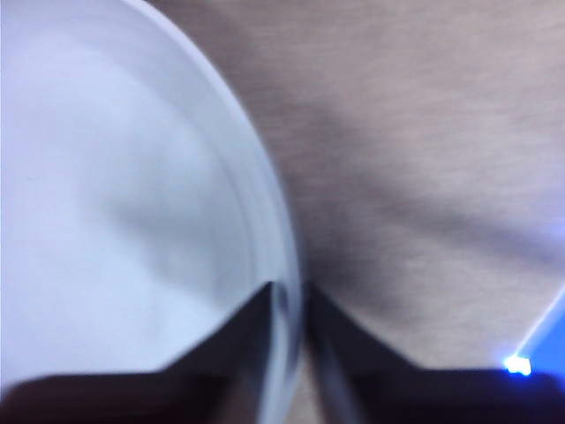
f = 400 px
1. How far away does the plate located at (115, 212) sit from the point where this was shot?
0.164 metres
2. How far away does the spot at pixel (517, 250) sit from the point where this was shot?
0.134 metres
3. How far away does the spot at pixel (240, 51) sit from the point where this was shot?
0.153 metres
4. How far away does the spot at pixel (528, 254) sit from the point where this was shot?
0.134 metres
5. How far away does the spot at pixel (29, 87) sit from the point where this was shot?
0.163 metres
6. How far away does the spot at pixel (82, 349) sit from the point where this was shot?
0.172 metres
